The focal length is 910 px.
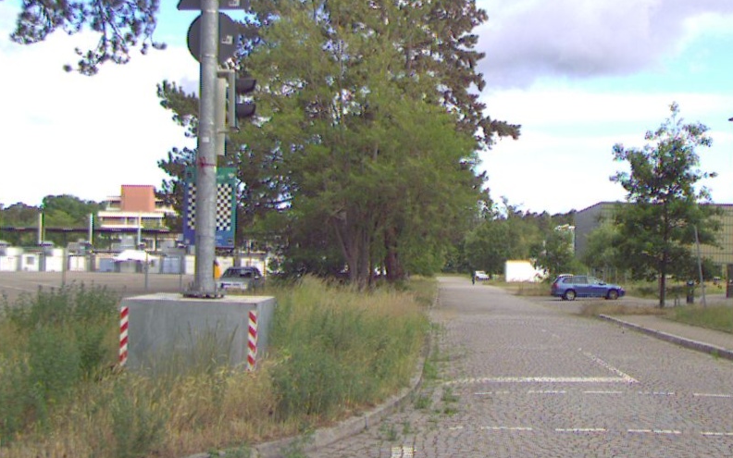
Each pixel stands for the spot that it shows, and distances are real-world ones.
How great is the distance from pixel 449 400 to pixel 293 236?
34.5m

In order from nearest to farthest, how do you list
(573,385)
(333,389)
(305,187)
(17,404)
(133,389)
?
(133,389), (17,404), (333,389), (573,385), (305,187)

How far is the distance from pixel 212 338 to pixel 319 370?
1307mm

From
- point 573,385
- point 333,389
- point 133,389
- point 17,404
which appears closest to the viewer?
point 133,389

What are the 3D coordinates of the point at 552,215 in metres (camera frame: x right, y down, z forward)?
(13.66, -0.96, 66.74)

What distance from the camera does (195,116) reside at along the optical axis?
1000 cm

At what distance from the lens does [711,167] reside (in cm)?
3500

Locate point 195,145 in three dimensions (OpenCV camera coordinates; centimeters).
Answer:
(-185, -86, 997)

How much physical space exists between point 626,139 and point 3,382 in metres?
32.7

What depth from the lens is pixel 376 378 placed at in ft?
33.1

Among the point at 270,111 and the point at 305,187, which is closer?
the point at 270,111

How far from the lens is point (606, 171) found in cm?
3696

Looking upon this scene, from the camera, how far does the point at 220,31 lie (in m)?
10.3

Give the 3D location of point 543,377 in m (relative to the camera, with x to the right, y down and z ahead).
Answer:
(2.38, 1.90, 12.06)

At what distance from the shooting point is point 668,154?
34983 millimetres

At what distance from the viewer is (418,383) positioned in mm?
11534

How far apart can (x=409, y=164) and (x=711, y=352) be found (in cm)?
2072

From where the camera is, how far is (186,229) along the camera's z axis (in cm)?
1020

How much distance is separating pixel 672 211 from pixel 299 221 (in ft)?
58.3

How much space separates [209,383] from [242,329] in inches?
65.5

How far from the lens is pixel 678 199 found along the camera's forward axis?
111 ft

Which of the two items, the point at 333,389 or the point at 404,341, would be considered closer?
the point at 333,389

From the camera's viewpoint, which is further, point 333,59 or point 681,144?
point 333,59
